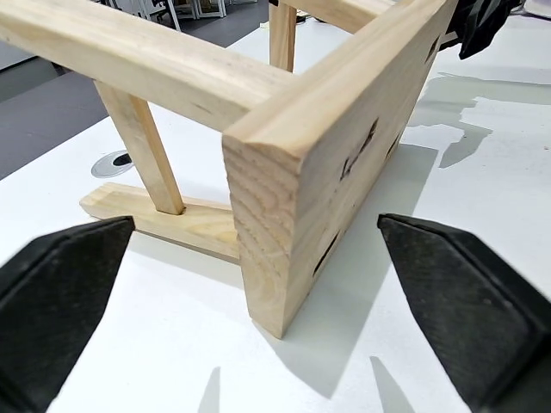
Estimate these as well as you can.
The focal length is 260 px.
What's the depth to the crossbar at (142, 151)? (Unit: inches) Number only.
7.1
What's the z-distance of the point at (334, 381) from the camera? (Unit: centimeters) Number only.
14.2
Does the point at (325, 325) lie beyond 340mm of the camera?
no
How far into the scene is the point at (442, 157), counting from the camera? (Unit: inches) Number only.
10.7
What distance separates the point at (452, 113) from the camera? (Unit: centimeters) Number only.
33.5
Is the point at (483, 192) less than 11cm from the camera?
no
